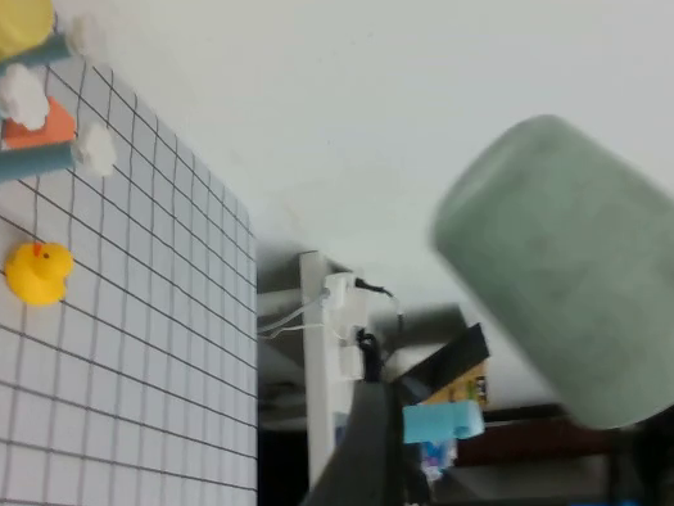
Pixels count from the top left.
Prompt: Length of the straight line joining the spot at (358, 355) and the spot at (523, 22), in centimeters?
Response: 71.1 centimetres

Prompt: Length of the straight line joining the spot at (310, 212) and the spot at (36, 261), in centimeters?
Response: 56.9 centimetres

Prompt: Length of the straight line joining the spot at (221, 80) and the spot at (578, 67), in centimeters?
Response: 36.6 centimetres

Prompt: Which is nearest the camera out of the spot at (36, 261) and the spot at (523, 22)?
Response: The spot at (36, 261)

